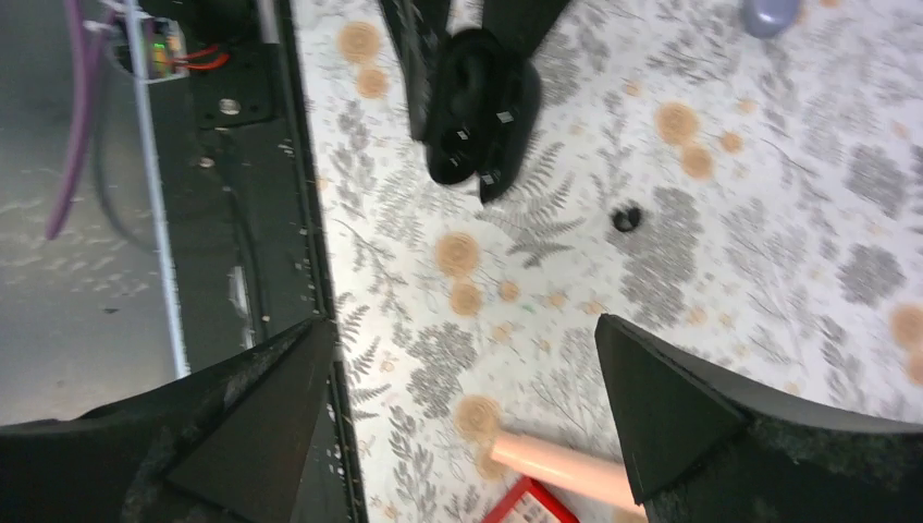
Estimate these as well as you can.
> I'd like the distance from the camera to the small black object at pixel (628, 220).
approx. 42.9 centimeters
